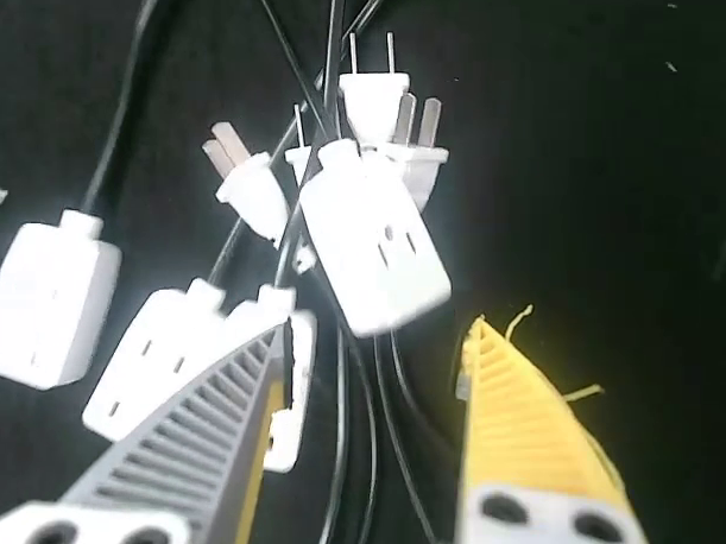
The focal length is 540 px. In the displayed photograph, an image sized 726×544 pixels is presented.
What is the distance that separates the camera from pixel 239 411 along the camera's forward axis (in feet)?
0.324

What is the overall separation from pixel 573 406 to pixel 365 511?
0.079 m

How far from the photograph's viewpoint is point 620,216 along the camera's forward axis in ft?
0.613

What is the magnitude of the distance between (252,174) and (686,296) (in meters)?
0.149

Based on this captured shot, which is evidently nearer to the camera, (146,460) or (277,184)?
(146,460)

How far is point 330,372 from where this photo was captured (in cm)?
18.8

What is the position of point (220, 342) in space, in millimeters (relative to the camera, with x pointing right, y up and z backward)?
(-45, -22, -169)

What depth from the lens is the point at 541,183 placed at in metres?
0.188

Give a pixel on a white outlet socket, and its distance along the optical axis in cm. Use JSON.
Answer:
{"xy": [377, 253], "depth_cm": 15.4}

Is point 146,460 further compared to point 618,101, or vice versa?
point 618,101

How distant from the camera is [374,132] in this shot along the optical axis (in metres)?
0.175

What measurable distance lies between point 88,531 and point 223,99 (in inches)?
6.11

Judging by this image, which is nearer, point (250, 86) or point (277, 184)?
point (277, 184)

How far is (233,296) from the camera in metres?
0.189

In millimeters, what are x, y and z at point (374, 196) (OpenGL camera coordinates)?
(3, 22, -157)

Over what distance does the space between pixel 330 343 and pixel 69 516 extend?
120 millimetres

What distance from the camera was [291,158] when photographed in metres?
0.175

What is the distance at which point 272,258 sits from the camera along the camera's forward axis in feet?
0.617
